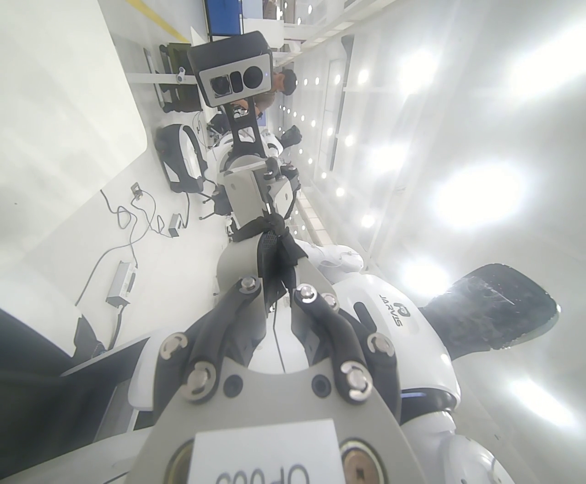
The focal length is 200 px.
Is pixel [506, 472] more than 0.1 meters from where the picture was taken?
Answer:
yes
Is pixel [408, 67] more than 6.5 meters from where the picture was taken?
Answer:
no
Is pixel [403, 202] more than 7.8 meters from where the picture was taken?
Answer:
no
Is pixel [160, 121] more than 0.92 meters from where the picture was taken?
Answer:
yes
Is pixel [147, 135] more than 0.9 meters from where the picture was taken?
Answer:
yes
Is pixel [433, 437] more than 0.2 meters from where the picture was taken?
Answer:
yes
